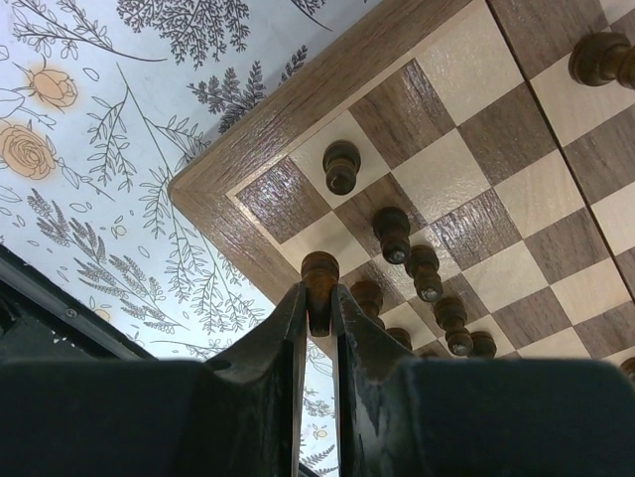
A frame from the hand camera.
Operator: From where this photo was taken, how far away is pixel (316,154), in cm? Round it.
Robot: 16 cm
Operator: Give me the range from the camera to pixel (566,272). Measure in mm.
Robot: 179 mm
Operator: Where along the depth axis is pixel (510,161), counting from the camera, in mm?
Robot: 154 mm
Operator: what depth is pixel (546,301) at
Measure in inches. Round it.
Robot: 7 in
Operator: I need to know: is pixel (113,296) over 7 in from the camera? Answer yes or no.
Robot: yes
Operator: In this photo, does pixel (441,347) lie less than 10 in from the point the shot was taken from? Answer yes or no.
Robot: yes
